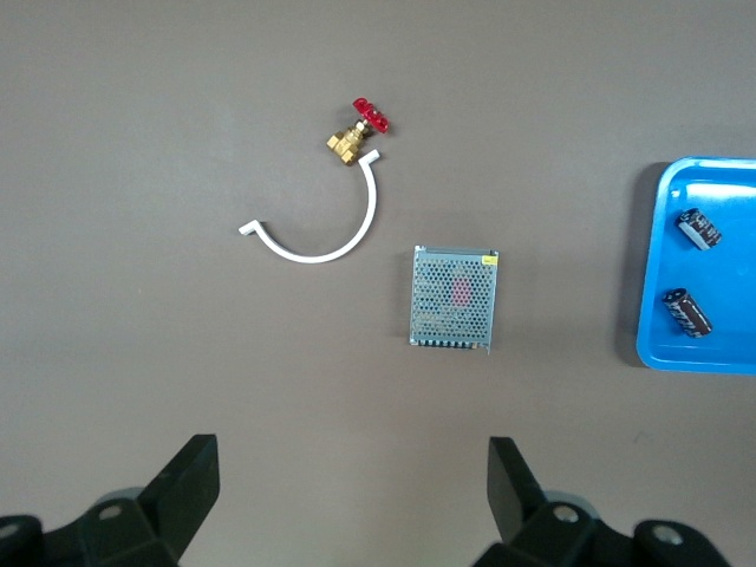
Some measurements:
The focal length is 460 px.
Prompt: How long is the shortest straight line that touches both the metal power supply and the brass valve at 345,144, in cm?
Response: 12.9 cm

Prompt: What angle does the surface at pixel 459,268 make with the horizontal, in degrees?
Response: 3 degrees

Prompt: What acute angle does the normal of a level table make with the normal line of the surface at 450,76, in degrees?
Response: 0 degrees

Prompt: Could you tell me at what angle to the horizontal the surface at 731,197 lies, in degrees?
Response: 0 degrees

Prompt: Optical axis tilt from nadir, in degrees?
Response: 9 degrees

